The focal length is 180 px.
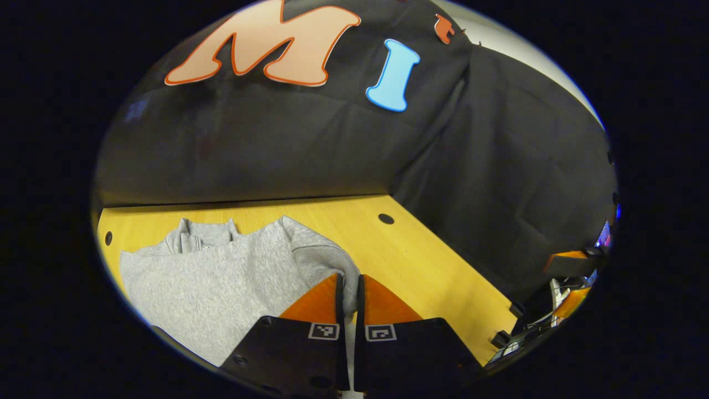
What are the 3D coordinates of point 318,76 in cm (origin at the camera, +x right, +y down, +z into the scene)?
(-7.1, -28.3, 26.1)

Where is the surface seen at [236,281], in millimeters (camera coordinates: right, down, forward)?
(-176, 134, 195)

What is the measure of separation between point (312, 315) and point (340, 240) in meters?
0.311

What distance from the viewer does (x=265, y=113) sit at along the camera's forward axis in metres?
0.265

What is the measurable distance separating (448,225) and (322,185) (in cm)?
65.0

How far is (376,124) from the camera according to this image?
1.389ft

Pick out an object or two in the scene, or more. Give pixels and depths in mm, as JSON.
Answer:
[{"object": "black cloth wall", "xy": [310, 149], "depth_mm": 377}, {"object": "grey sleeve", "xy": [326, 260], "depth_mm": 147}, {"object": "yellow desk", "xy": [410, 255], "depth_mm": 415}]

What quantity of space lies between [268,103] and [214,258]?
32.5 cm

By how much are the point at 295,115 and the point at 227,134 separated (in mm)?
144

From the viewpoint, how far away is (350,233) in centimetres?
41.9

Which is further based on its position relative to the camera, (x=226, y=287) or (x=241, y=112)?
(x=241, y=112)

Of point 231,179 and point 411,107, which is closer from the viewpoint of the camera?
point 231,179

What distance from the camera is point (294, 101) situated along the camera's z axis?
11.01 inches

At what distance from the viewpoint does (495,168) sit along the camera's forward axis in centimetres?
53.8

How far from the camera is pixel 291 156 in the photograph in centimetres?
36.5

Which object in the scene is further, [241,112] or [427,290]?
[427,290]

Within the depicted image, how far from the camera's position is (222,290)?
6.87 inches

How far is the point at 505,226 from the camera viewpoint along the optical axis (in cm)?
55.0
